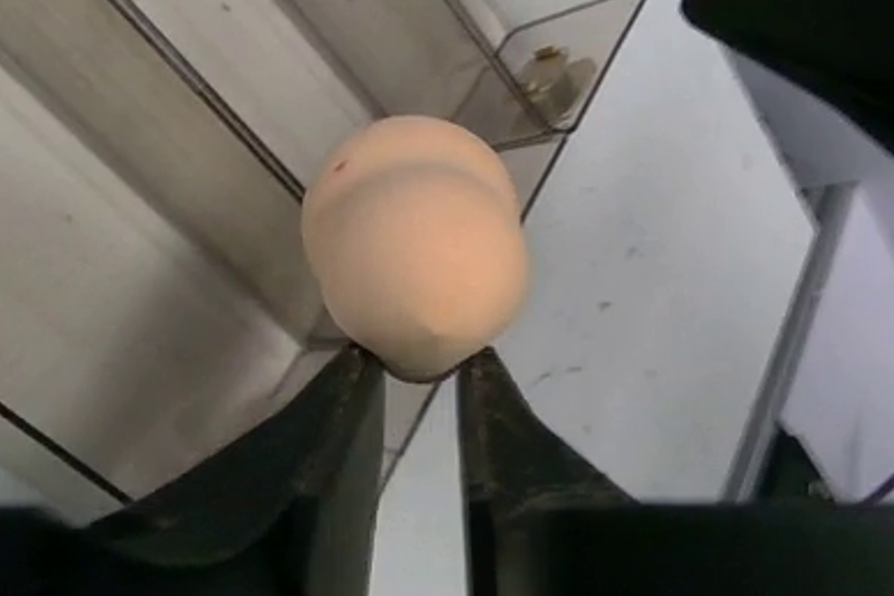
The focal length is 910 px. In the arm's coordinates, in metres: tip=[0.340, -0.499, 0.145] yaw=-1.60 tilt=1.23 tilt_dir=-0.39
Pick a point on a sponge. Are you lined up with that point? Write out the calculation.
Sponge: at (416, 241)
Spot straight below the gripper: (97, 389)
Error right in the image ~ -0.013 m (measured in the arm's xy plane; from this camera angle, the point appears right of the landing spot)
Error up in the image ~ 0.016 m
Image right, in the arm's axes = (cos(yaw), sin(yaw)) = (cos(-1.60), sin(-1.60)) = (-0.029, -1.000)
Image up, in the arm's axes = (-sin(yaw), cos(yaw)) = (1.000, -0.029)
Move = error right * image right + error up * image up = -0.013 * (-0.029, -1.000) + 0.016 * (1.000, -0.029) = (0.016, 0.013) m
Goal = tip + move = (0.340, -0.499) + (0.016, 0.013) = (0.356, -0.486) m
Length of the move = sqrt(0.016**2 + 0.013**2) = 0.021 m
Lined up (within 0.02 m)? 0.021 >= 0.02, so no
